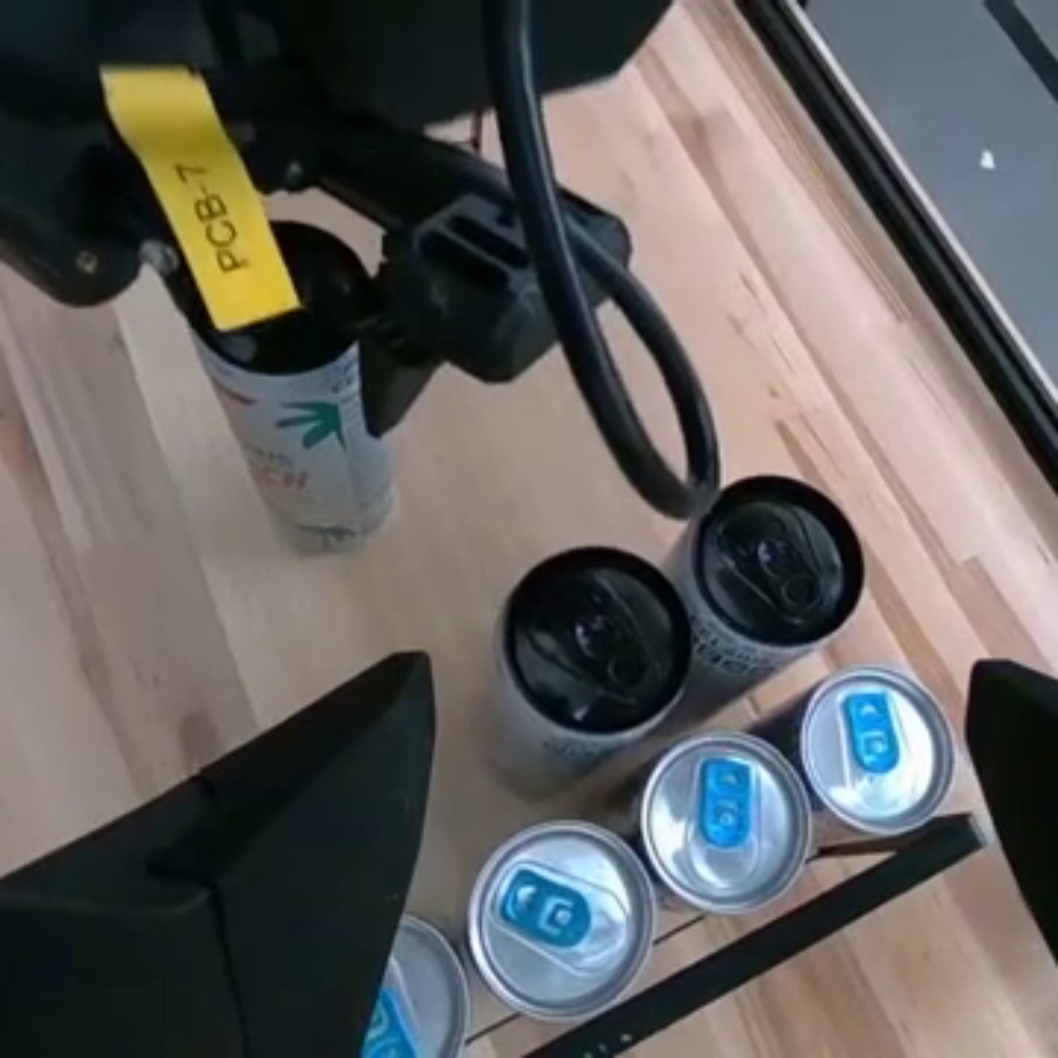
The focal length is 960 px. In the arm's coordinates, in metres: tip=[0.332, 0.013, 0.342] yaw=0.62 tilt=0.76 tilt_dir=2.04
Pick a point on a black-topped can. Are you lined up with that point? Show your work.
Black-topped can: at (765, 562)
Going straight down, the gripper lands at: (581, 826)
Error right in the image ≈ 0.052 m
Error up in the image ≈ 0.076 m
Image right, in the arm's axes = (cos(yaw), sin(yaw)) = (cos(0.62), sin(0.62)) = (0.814, 0.581)
Image up, in the arm's axes = (-sin(yaw), cos(yaw)) = (-0.581, 0.814)
Move = error right × image right + error up × image up = 0.052 × (0.814, 0.581) + 0.076 × (-0.581, 0.814) = (-0.002, 0.092) m
Target = tip + move = (0.332, 0.013) + (-0.002, 0.092) = (0.330, 0.105) m
Distance to move = √((-0.002)² + 0.092²) = 0.092 m
Lined up (within 0.02 m)? 0.092 ≥ 0.02, so no
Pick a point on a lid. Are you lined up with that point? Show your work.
Lid: at (724, 794)
Going straight down, the gripper lands at: (581, 826)
Error right in the image ≈ 0.042 m
Error up in the image ≈ 0.009 m
Image right, in the arm's axes = (cos(yaw), sin(yaw)) = (cos(0.62), sin(0.62)) = (0.814, 0.581)
Image up, in the arm's axes = (-sin(yaw), cos(yaw)) = (-0.581, 0.814)
Move = error right × image right + error up × image up = 0.042 × (0.814, 0.581) + 0.009 × (-0.581, 0.814) = (0.029, 0.032) m
Target = tip + move = (0.332, 0.013) + (0.029, 0.032) = (0.361, 0.045) m
Distance to move = √(0.029² + 0.032²) = 0.043 m
Lined up (within 0.02 m)? 0.043 ≥ 0.02, so no
